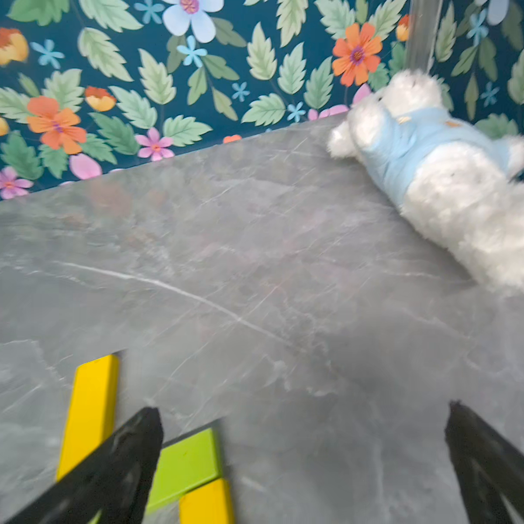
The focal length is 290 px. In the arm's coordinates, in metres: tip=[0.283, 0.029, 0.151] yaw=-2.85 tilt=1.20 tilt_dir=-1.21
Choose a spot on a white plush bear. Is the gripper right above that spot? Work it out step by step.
White plush bear: pixel (522, 232)
Where the gripper would land: (327, 484)
Gap right in the picture ≈ 0.136 m
Gap up in the picture ≈ 0.109 m
Picture right, in the arm's axes = (cos(yaw), sin(yaw)) = (cos(-2.85), sin(-2.85)) = (-0.958, -0.287)
Picture up, in the arm's axes = (-sin(yaw), cos(yaw)) = (0.287, -0.958)
Move = gap right * picture right + gap up * picture up = 0.136 * (-0.958, -0.287) + 0.109 * (0.287, -0.958) = (-0.099, -0.143) m
Target = tip + move = (0.283, 0.029) + (-0.099, -0.143) = (0.184, -0.114) m
Distance to move = sqrt((-0.099)^2 + (-0.143)^2) = 0.174 m
Lined up (within 0.02 m)? 0.174 >= 0.02, so no
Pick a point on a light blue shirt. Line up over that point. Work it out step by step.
Light blue shirt: pixel (426, 128)
Where the gripper would land: (327, 484)
Gap right in the picture ≈ 0.106 m
Gap up in the picture ≈ 0.220 m
Picture right, in the arm's axes = (cos(yaw), sin(yaw)) = (cos(-2.85), sin(-2.85)) = (-0.958, -0.287)
Picture up, in the arm's axes = (-sin(yaw), cos(yaw)) = (0.287, -0.958)
Move = gap right * picture right + gap up * picture up = 0.106 * (-0.958, -0.287) + 0.220 * (0.287, -0.958) = (-0.038, -0.241) m
Target = tip + move = (0.283, 0.029) + (-0.038, -0.241) = (0.245, -0.212) m
Distance to move = sqrt((-0.038)^2 + (-0.241)^2) = 0.244 m
Lined up before the move (within 0.02 m)? 0.244 >= 0.02, so no
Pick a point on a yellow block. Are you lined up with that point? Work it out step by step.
Yellow block: pixel (88, 428)
Where the gripper would land: (327, 484)
Gap right in the picture ≈ -0.182 m
Gap up in the picture ≈ 0.031 m
Picture right, in the arm's axes = (cos(yaw), sin(yaw)) = (cos(-2.85), sin(-2.85)) = (-0.958, -0.287)
Picture up, in the arm's axes = (-sin(yaw), cos(yaw)) = (0.287, -0.958)
Move = gap right * picture right + gap up * picture up = -0.182 * (-0.958, -0.287) + 0.031 * (0.287, -0.958) = (0.183, 0.023) m
Target = tip + move = (0.283, 0.029) + (0.183, 0.023) = (0.466, 0.052) m
Distance to move = sqrt(0.183^2 + 0.023^2) = 0.184 m
Lined up (within 0.02 m)? 0.184 >= 0.02, so no
